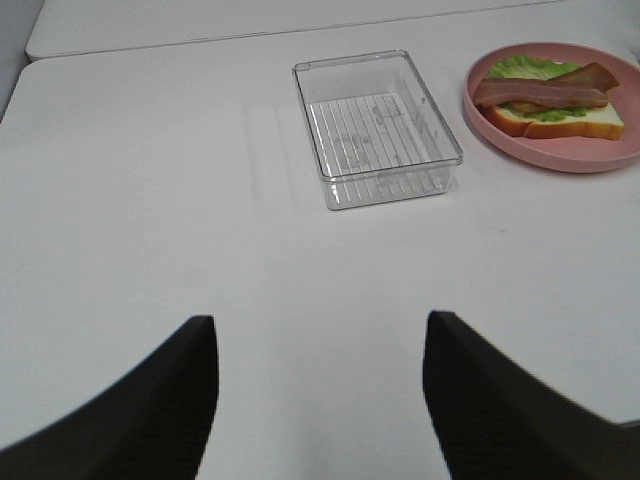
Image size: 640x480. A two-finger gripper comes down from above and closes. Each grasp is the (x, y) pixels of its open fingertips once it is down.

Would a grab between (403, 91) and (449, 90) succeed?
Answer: No

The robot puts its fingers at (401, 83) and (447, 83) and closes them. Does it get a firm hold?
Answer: No

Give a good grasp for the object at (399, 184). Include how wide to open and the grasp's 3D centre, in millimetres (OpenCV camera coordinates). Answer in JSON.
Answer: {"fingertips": [[398, 117], [440, 102]], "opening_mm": 54, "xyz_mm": [111, -118, 541]}

